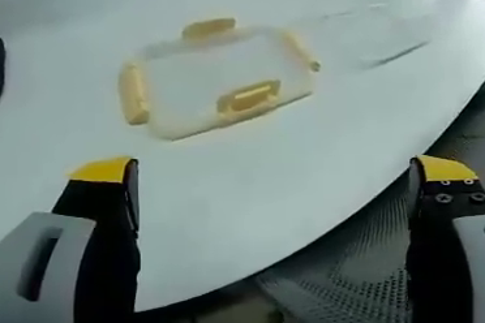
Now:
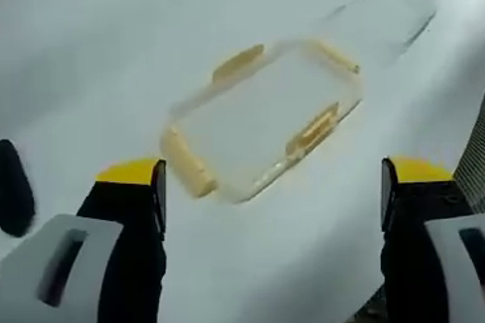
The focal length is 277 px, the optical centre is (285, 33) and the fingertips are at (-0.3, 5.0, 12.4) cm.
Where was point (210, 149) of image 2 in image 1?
[158, 91]
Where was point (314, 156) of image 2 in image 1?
[248, 125]
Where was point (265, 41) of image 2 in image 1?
[239, 19]
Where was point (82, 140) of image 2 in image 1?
[59, 56]
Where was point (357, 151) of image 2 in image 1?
[287, 134]
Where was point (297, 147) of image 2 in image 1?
[230, 109]
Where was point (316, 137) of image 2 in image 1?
[251, 107]
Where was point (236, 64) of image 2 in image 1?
[207, 29]
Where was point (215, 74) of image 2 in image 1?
[185, 32]
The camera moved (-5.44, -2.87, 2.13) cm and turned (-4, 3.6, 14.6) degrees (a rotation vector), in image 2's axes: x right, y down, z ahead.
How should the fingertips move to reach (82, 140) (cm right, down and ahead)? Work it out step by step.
Match in image 1: (59, 56)
Lens distortion: too large to triangulate
Estimated depth ≈ 19.2 cm
Right of the camera ≈ -18.9 cm
Down from the camera ≈ 9.9 cm
Offset = (right, down, depth) - fingertips = (-18.9, 9.9, 19.2) - (-0.3, 5.0, 12.4) = (-18.6, 4.9, 6.8) cm
Between the fingers? no
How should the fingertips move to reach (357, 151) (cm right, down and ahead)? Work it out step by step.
Match in image 1: (287, 134)
Lens distortion: too large to triangulate
Estimated depth ≈ 21.3 cm
Right of the camera ≈ 6.1 cm
Down from the camera ≈ 10.0 cm
Offset = (right, down, depth) - fingertips = (6.1, 10.0, 21.3) - (-0.3, 5.0, 12.4) = (6.4, 5.0, 8.9) cm
Between the fingers? no
